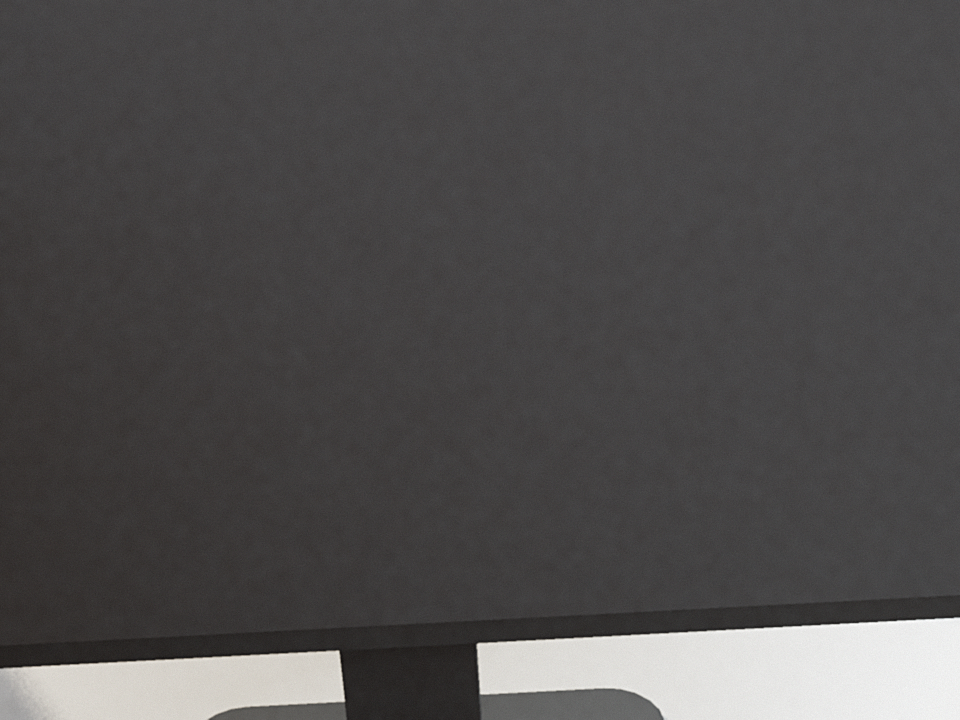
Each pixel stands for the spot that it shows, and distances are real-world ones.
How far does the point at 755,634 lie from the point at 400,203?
0.350 m

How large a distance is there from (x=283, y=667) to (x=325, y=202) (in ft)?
1.048

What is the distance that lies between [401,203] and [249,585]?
0.166 meters

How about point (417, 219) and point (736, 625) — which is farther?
point (736, 625)

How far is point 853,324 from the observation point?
531 millimetres

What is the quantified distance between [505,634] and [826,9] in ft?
0.865

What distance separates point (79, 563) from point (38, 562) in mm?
15

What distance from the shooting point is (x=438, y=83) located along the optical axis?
19.38 inches

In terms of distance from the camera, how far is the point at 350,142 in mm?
500

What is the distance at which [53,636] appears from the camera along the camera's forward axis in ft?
1.907

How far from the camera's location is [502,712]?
0.690 meters

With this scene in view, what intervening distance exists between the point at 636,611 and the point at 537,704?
134mm

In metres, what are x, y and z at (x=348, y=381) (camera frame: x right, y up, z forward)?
(-0.047, -0.008, 0.537)

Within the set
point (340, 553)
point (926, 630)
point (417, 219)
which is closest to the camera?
point (417, 219)

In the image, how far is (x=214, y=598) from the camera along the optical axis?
575mm

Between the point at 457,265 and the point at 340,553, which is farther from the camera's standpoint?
the point at 340,553

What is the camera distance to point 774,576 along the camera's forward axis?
574 mm

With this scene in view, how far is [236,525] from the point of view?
0.561m

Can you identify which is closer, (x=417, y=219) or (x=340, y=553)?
(x=417, y=219)

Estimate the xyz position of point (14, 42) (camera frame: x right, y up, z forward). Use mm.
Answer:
(-151, 103, 485)

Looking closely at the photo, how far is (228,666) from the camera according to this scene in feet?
2.462

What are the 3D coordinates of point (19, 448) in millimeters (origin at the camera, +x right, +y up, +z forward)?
(-169, -32, 547)

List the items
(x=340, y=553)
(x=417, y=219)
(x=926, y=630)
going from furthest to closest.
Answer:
1. (x=926, y=630)
2. (x=340, y=553)
3. (x=417, y=219)
